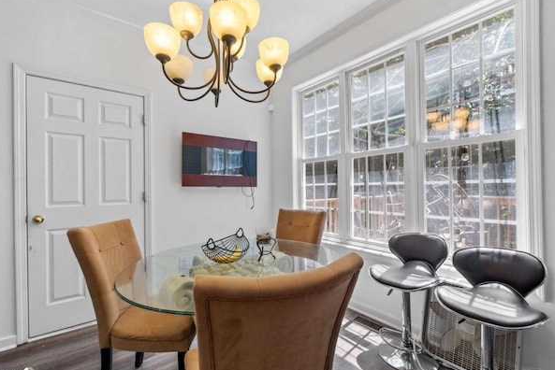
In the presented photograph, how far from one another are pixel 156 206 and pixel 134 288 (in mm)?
1597

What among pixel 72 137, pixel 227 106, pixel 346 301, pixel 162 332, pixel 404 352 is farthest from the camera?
pixel 227 106

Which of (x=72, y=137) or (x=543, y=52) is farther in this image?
(x=72, y=137)

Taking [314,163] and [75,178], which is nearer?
[75,178]

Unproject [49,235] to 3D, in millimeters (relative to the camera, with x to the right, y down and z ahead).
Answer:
(-1894, 423, 2305)

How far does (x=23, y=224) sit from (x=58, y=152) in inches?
24.7

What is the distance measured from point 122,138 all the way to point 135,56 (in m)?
0.83

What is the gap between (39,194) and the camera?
7.43 ft

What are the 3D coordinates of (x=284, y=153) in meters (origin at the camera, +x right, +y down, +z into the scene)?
(0.09, -0.41, 3.63)

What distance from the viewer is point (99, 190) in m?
2.53

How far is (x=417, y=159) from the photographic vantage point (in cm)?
231

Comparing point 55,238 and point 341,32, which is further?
point 341,32

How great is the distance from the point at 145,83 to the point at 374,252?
277cm

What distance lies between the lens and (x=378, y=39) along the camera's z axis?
2.51 metres

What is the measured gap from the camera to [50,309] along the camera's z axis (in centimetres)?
229

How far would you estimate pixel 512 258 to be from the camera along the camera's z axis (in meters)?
1.60

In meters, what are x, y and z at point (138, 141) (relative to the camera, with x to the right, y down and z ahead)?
(-1.36, -0.43, 2.74)

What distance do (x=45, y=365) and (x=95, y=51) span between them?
254 centimetres

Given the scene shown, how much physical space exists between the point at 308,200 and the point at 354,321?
1.45 metres

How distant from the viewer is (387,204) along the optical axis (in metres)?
2.55

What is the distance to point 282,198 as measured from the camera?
3637mm

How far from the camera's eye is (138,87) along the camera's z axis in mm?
2748

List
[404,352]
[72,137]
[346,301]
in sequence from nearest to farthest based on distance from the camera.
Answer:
[346,301]
[404,352]
[72,137]
